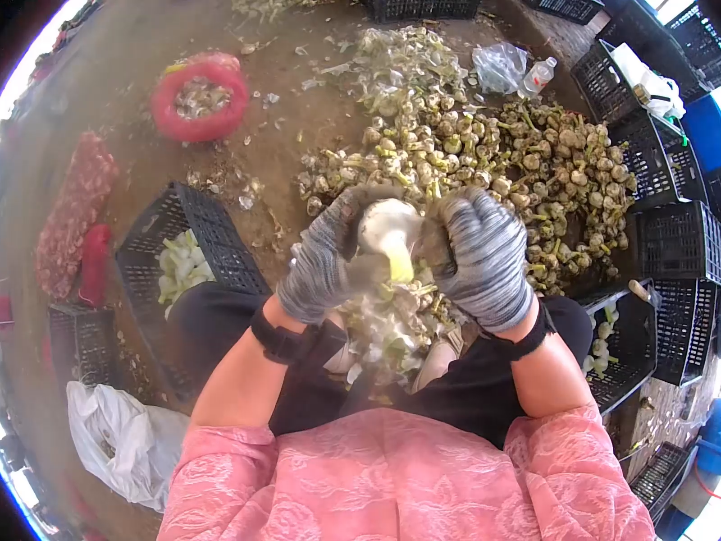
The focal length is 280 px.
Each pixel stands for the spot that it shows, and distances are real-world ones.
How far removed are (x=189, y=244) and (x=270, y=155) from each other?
326mm

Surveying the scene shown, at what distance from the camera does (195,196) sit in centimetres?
55.5

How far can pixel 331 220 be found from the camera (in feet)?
0.721

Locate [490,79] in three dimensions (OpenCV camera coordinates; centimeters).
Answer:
(39.5, -61.7, 65.9)

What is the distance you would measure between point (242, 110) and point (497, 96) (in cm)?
79.7

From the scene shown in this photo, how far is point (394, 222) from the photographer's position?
21.4 cm

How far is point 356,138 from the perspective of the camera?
68.9 cm

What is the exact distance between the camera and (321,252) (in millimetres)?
218

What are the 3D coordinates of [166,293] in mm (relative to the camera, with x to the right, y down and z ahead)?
(-498, 50, 584)

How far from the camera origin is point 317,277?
217 millimetres

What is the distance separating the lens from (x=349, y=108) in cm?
69.7

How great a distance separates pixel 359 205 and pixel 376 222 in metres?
0.022

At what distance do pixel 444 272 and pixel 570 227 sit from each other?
0.769 meters

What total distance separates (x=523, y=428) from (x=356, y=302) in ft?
1.388

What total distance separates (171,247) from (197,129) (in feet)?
1.281

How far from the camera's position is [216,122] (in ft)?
2.175

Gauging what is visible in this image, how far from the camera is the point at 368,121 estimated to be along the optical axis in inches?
27.04

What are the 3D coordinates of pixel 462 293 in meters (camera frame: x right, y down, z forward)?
(0.078, 0.017, 0.203)
